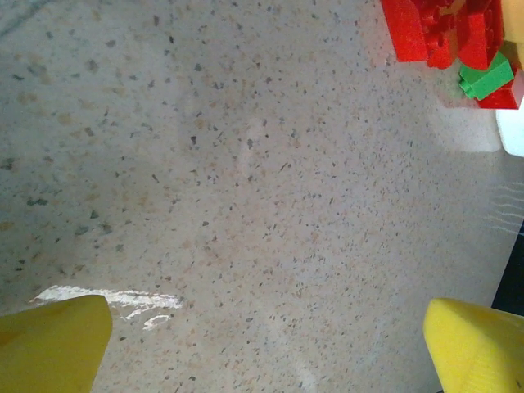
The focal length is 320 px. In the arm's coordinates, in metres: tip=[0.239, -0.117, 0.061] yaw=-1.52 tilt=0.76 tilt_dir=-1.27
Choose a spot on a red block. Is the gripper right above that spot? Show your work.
Red block: pixel (421, 24)
Where the gripper would land: (180, 251)
Offset right in the image ≈ 0.141 m
Offset up in the image ≈ 0.099 m
Image right, in the arm's axes = (cos(yaw), sin(yaw)) = (cos(-1.52), sin(-1.52)) = (0.051, -0.999)
Image up, in the arm's axes = (-sin(yaw), cos(yaw)) = (0.999, 0.051)
Move = offset right × image right + offset up × image up = 0.141 × (0.051, -0.999) + 0.099 × (0.999, 0.051) = (0.106, -0.136) m
Target = tip + move = (0.239, -0.117) + (0.106, -0.136) = (0.345, -0.253) m
Distance to move = √(0.106² + (-0.136)²) = 0.172 m
Lined up (within 0.02 m)? 0.172 ≥ 0.02, so no
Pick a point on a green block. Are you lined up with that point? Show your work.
Green block: pixel (477, 83)
Where the gripper would land: (180, 251)
Offset right in the image ≈ 0.262 m
Offset up in the image ≈ 0.072 m
Image right, in the arm's axes = (cos(yaw), sin(yaw)) = (cos(-1.52), sin(-1.52)) = (0.051, -0.999)
Image up, in the arm's axes = (-sin(yaw), cos(yaw)) = (0.999, 0.051)
Move = offset right × image right + offset up × image up = 0.262 × (0.051, -0.999) + 0.072 × (0.999, 0.051) = (0.085, -0.258) m
Target = tip + move = (0.239, -0.117) + (0.085, -0.258) = (0.324, -0.375) m
Distance to move = √(0.085² + (-0.258)²) = 0.272 m
Lined up (within 0.02 m)? 0.272 ≥ 0.02, so no
